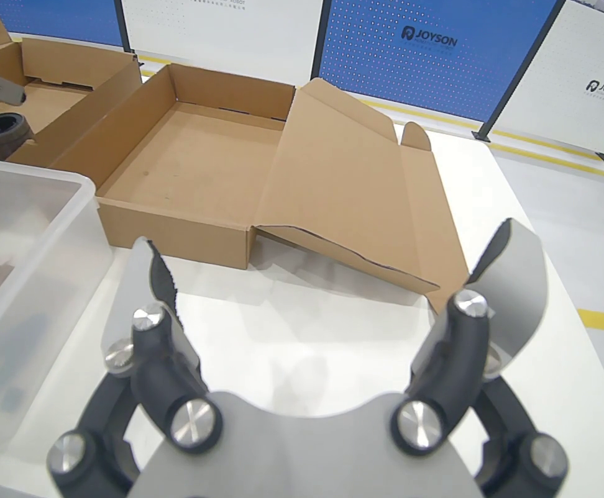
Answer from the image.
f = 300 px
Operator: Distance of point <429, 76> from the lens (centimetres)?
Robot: 207.1 centimetres
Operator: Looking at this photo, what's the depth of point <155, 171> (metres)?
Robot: 0.392 metres
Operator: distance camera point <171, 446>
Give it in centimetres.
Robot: 5.9 centimetres
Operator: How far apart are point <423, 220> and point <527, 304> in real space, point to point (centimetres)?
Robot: 34.1 centimetres
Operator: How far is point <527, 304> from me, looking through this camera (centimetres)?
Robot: 8.1 centimetres
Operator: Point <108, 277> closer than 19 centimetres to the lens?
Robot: Nope
